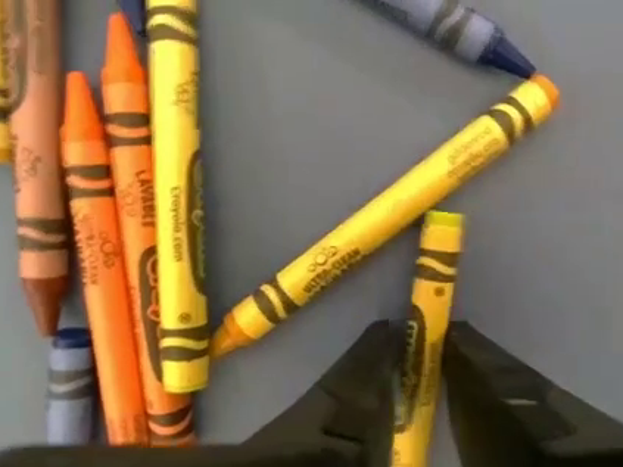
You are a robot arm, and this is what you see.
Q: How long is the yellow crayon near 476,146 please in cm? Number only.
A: 8.3
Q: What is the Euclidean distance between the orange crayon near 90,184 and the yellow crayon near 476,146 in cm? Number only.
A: 6.9
